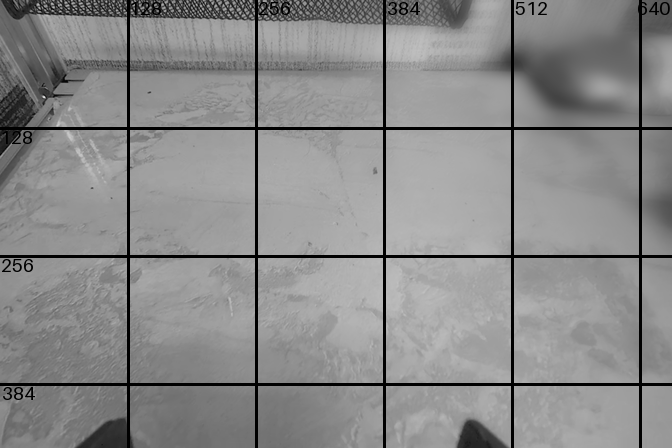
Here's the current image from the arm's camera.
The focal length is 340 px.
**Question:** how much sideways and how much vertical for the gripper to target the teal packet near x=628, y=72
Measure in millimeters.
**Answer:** 283 millimeters right; 82 millimeters up

